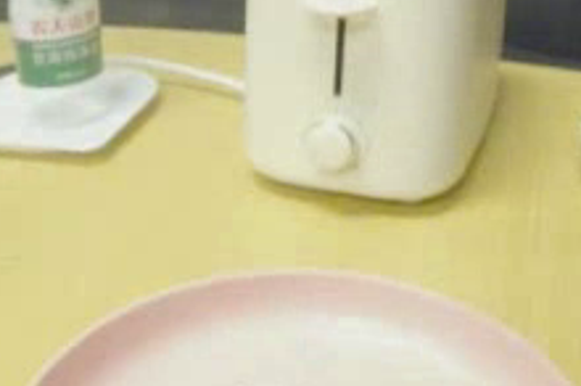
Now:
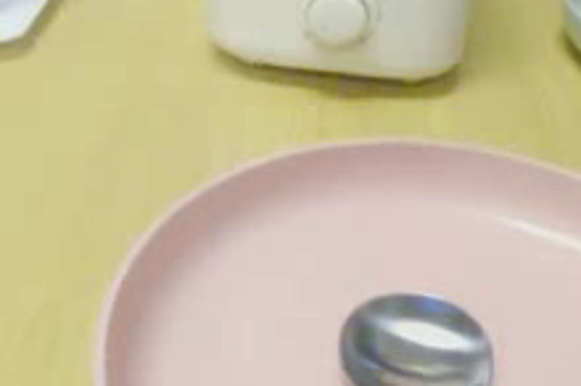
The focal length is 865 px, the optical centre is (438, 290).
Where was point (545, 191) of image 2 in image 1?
[449, 307]
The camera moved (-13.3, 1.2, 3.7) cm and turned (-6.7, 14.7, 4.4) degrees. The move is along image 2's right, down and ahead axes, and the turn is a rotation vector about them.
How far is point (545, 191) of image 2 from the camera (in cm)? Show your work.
Match in image 1: (449, 307)
Lens distortion: too large to triangulate
Estimated depth ≈ 32.9 cm
